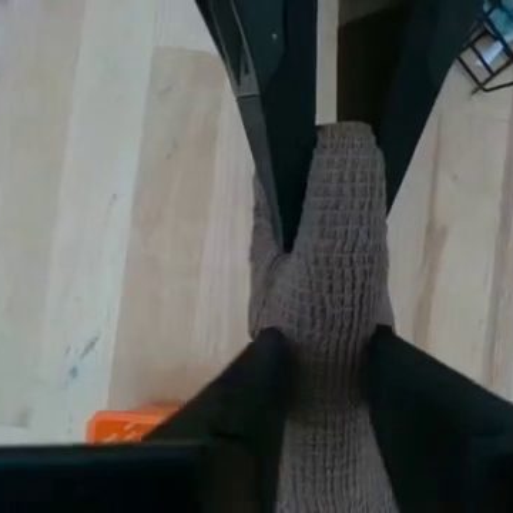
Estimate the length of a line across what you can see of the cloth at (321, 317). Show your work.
True size ≈ 3.6 cm
Opposite edges: (249, 319), (390, 316)
Apparent size = √((390 − 249)² + (319 − 316)²) = 141 px
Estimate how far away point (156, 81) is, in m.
0.292
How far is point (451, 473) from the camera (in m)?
0.062
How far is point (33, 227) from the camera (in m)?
0.289
